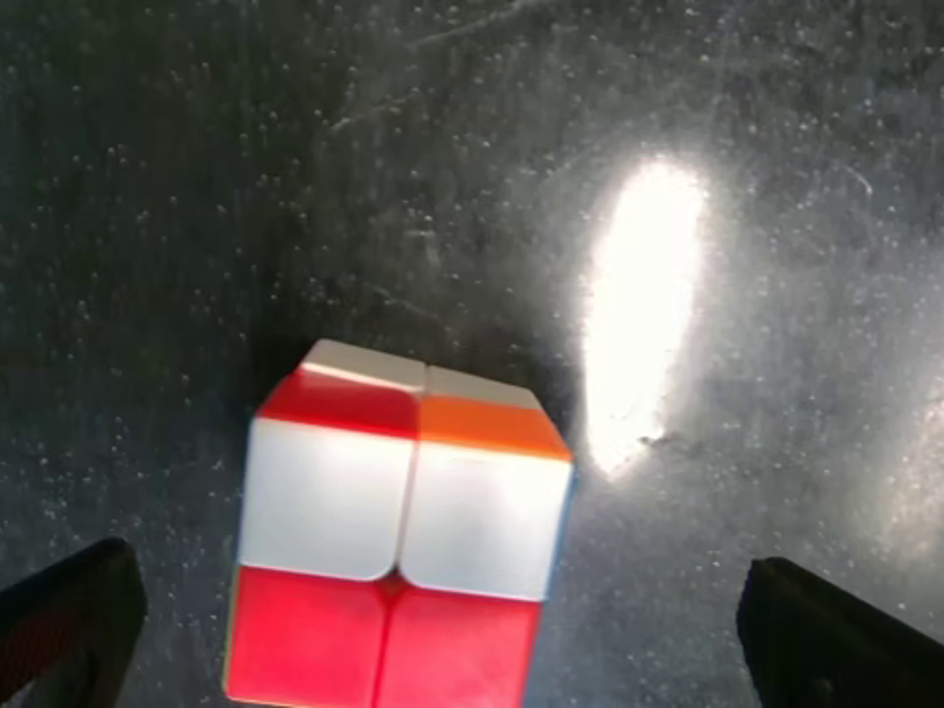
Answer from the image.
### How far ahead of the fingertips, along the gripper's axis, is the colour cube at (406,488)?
1.2 cm

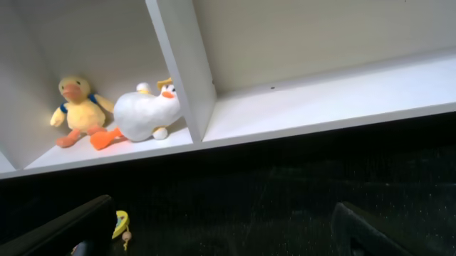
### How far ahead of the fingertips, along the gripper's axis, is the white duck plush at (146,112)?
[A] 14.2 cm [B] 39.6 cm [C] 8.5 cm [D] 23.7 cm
D

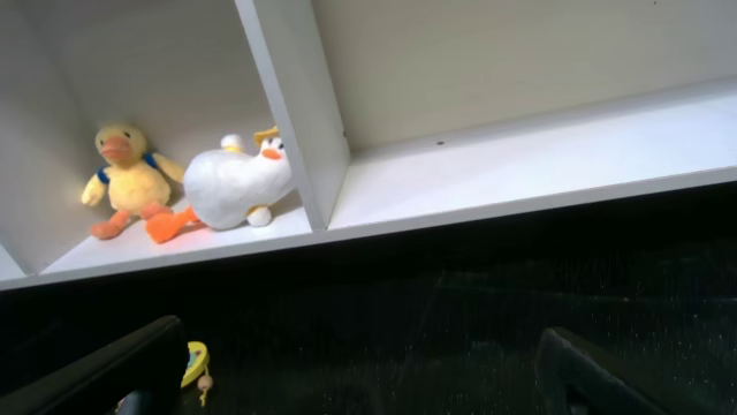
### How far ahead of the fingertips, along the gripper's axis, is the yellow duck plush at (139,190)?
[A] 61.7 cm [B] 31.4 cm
B

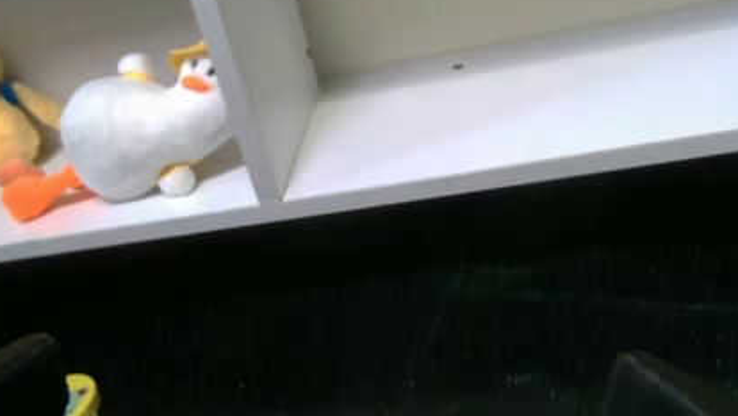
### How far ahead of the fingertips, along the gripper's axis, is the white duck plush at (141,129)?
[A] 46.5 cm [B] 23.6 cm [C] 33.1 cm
B

